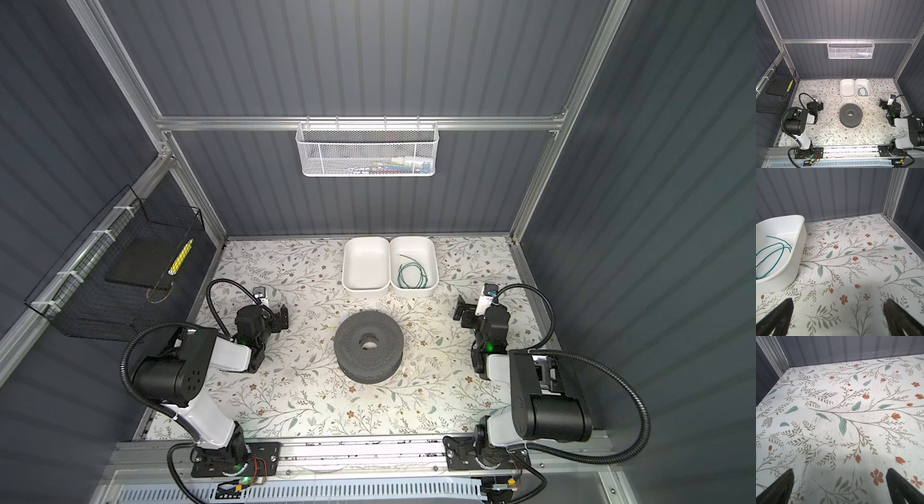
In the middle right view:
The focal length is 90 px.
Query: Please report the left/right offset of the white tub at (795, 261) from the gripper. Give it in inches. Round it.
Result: Estimate: 4 inches left.
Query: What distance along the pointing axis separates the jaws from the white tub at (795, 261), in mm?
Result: It's 126 millimetres.
